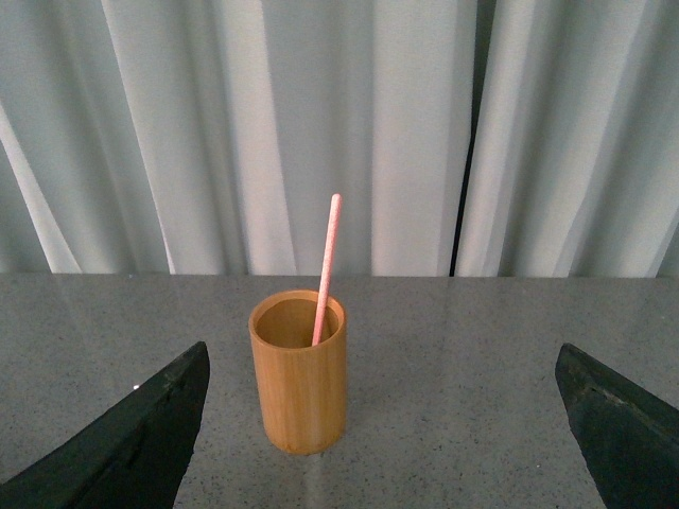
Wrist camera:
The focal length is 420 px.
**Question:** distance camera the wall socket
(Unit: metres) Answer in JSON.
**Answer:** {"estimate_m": null}

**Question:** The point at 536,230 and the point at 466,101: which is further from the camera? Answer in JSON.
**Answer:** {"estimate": "point at 536,230"}

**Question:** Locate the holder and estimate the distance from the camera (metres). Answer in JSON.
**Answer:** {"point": [298, 373], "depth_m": 0.329}

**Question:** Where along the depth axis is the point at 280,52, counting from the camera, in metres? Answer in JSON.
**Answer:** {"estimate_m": 0.481}

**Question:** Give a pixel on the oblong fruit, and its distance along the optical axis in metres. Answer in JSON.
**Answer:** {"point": null, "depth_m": null}

